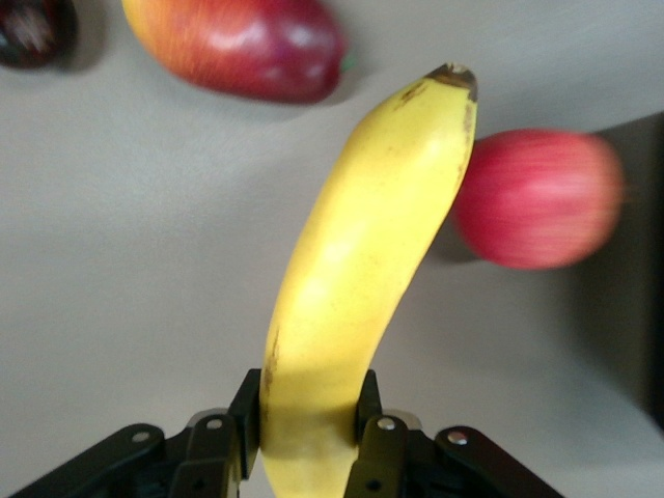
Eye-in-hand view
- How much depth separates the point at (390, 148) from the round fruit near (534, 198)?
- 84 mm.
- Which object, the mango near (244, 43) or the point at (49, 180), has more distance to the camera?
- The point at (49, 180).
- Camera-wise, the banana near (363, 250) or the point at (297, 57), which is closer?
- The banana near (363, 250).
- camera to the point at (348, 160) distance pls
- 112 mm.
- From the viewpoint of this shot, is the point at (136, 47) under 200 mm away? (Y/N)
- N.
- What's the distance between the round fruit near (534, 198) and the banana near (363, 250)?
- 121 mm.
- From the camera's point of view, which is nearer: the point at (363, 153) or the point at (247, 245)?
- The point at (363, 153).
